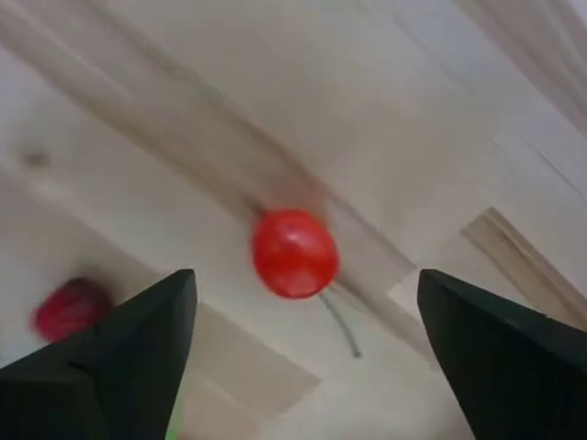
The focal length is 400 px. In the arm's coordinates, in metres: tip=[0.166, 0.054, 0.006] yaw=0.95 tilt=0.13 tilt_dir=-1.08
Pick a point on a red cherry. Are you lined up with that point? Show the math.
Red cherry: at (295, 248)
Going straight down, the gripper lands at: (320, 283)
Offset right in the picture ≈ -0.006 m
Offset up in the picture ≈ 0.010 m
Picture right, in the arm's axes = (cos(yaw), sin(yaw)) = (cos(0.95), sin(0.95)) = (0.582, 0.813)
Picture up, in the arm's axes = (-sin(yaw), cos(yaw)) = (-0.813, 0.582)
Move = offset right · picture right + offset up · picture up = -0.006 · (0.582, 0.813) + 0.010 · (-0.813, 0.582) = (-0.012, 0.001) m
Goal = tip + move = (0.166, 0.054) + (-0.012, 0.001) = (0.154, 0.055) m
Distance to move = √((-0.012)² + 0.001²) = 0.012 m
Lined up (within 0.02 m)? 0.012 < 0.02, so yes
